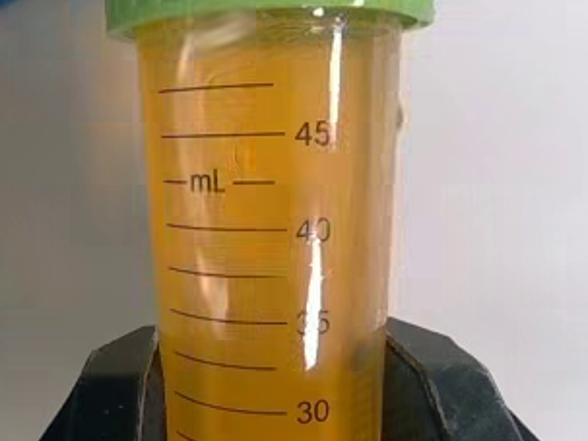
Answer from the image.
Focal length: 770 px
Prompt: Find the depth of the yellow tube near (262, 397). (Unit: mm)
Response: 80 mm.

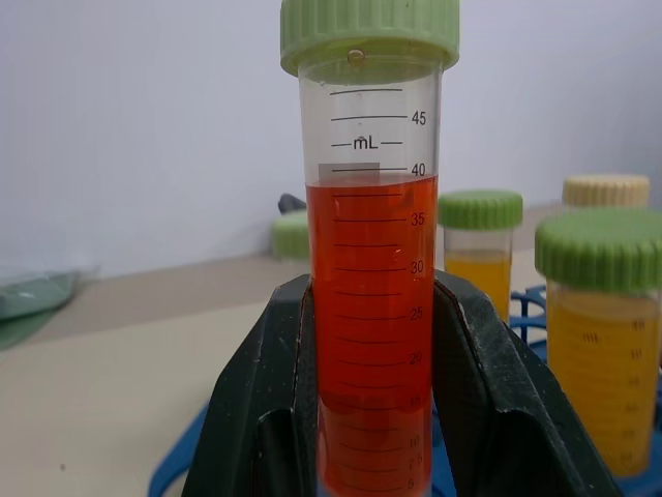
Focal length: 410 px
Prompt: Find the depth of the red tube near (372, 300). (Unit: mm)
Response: 81 mm.

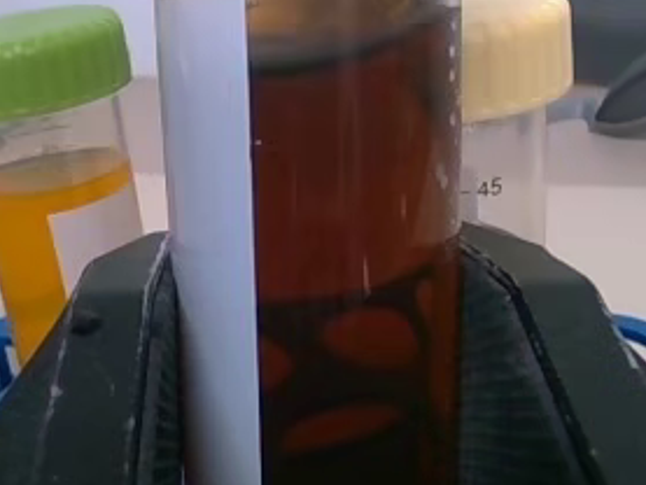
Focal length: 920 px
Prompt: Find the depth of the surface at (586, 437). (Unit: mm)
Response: 64 mm.

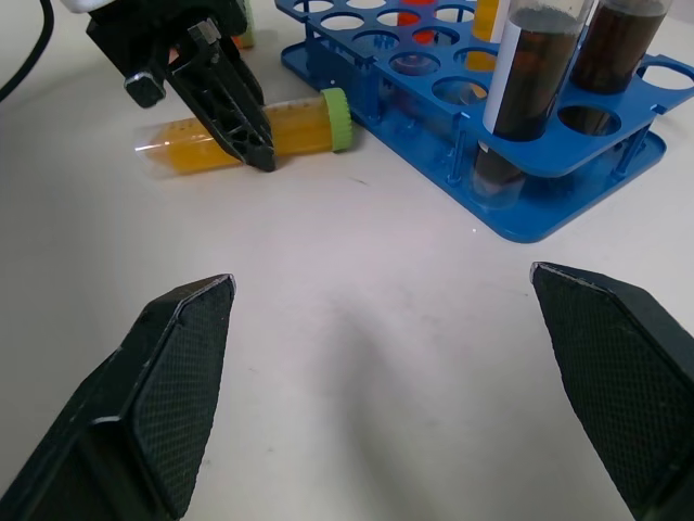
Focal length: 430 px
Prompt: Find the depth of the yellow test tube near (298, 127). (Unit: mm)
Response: 234 mm.

